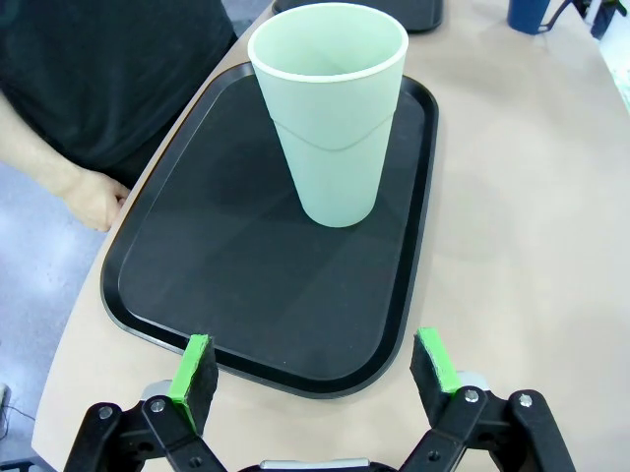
**Question:** Can you measure the tumbler at (x=329, y=110) to the point at (x=51, y=439)?
**Answer:** 0.360 m

